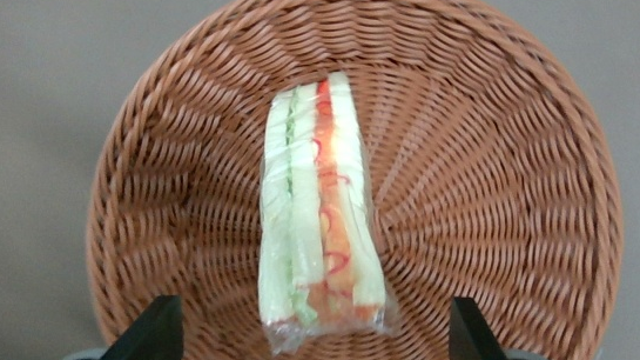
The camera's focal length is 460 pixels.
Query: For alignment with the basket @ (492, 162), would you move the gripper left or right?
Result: Going by the photo, right.
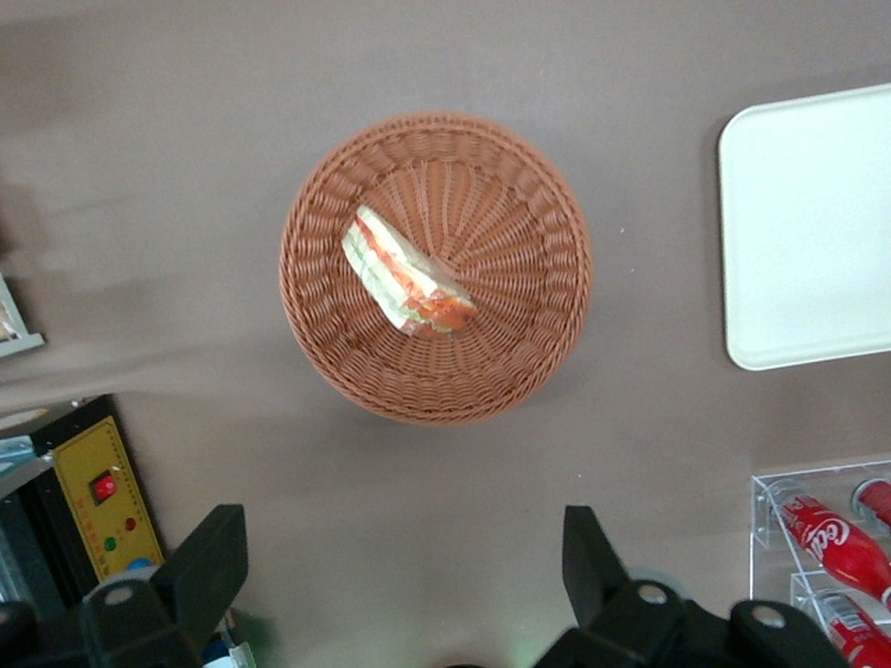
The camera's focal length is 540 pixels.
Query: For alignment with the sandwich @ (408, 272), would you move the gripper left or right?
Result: Going by the photo, left.
